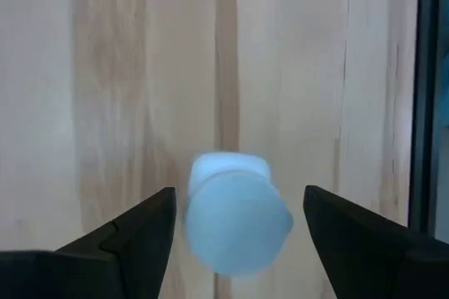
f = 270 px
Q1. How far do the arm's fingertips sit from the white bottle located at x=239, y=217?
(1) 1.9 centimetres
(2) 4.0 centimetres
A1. 1

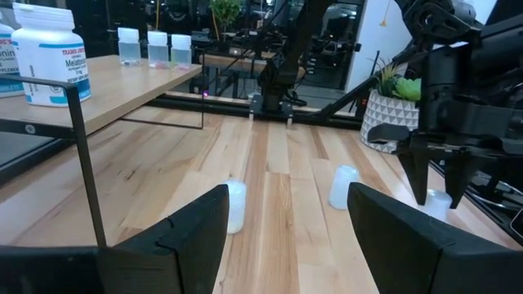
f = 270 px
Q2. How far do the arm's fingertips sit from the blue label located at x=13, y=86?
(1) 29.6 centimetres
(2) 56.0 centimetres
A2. 1

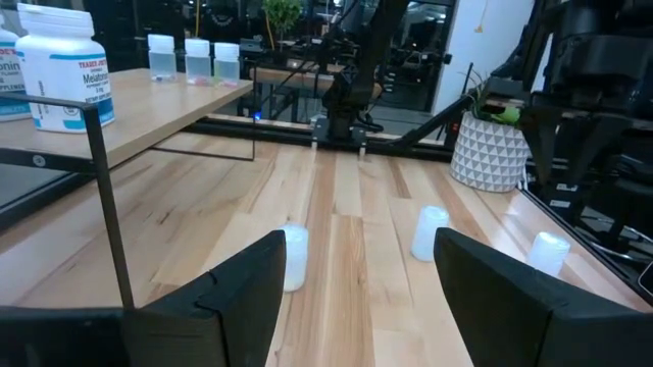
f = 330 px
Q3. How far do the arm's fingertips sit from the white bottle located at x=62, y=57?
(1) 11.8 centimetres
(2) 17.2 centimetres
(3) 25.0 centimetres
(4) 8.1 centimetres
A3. 3

